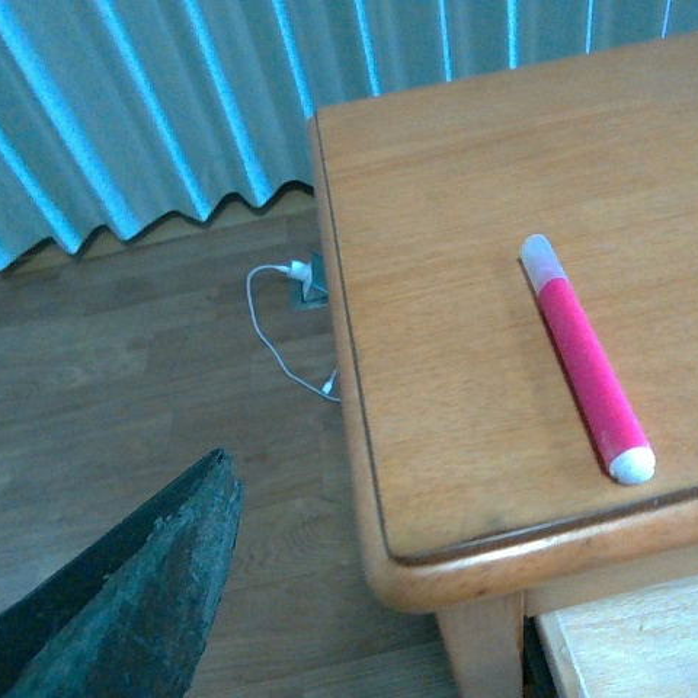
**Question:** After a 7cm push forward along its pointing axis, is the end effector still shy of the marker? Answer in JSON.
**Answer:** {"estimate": true}

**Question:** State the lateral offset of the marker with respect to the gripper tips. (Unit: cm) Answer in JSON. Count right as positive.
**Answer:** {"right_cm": 5.6}

